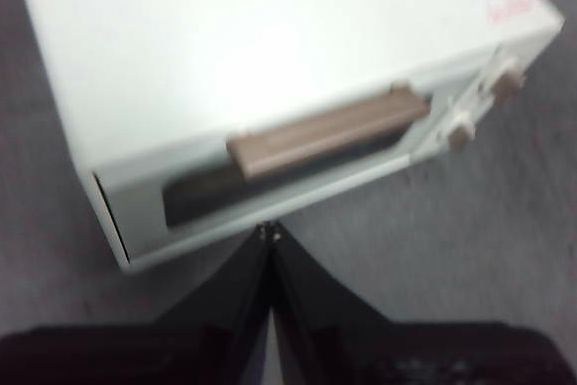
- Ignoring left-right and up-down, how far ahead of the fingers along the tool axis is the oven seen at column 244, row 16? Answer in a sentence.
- Counting only the direction the gripper points, the oven seen at column 244, row 16 is ahead of the jaw tips by 20.8 centimetres.
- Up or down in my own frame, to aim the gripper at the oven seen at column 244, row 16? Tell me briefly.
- You'd move up.
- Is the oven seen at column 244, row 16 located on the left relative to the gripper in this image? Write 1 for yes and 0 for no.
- 1
